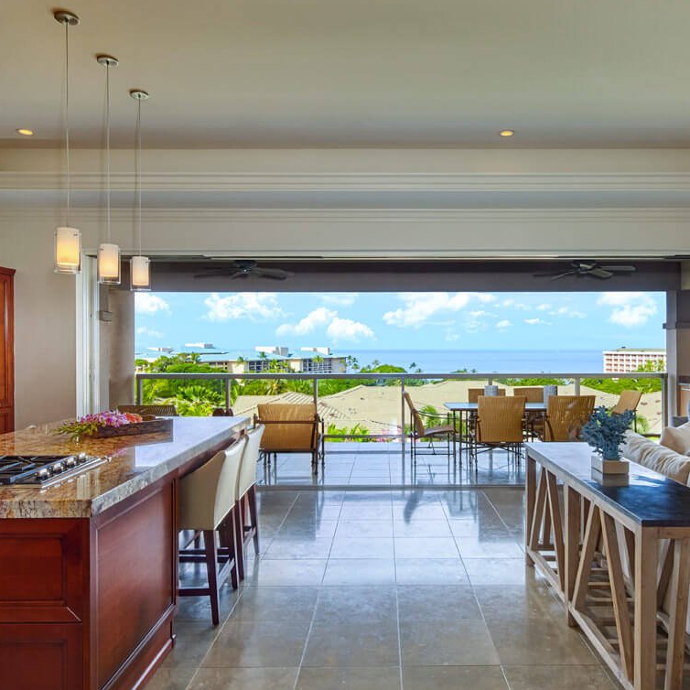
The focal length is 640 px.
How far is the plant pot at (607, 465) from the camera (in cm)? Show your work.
Opposite edges: (590, 464), (629, 465)
Actual size: about 14.9 cm
Size in the image = sqrt((629 - 590)^2 + (465 - 464)^2) = 39 px
Distance from the camera = focal length * actual size / size in the image = 640 * 14.9 / 39 = 244.5 cm
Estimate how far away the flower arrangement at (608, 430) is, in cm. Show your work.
Opposite edges: (626, 410), (607, 459)
Actual size: about 20.8 cm
Size in the image = sqrt((626 - 607)^2 + (459 - 410)^2) = 53 px
Distance from the camera = focal length * actual size / size in the image = 640 * 20.8 / 53 = 251.2 cm
